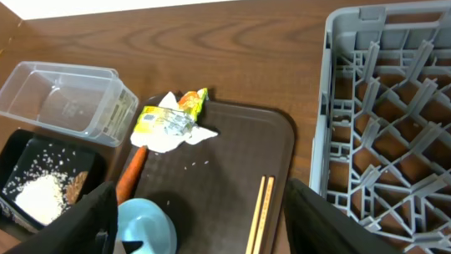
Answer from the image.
**Question:** Which way, and how far, should the hand shift sideways to be centered on the carrot at x=130, y=175?
**Answer:** 12.1 centimeters left

**Question:** How much farther forward along the tool axis is the tray at x=199, y=180 than the fingertips?
**Answer:** 27.5 centimeters

**Question:** In order to align with the wooden chopstick at x=262, y=184, should the arm translate left or right?
**Answer:** right

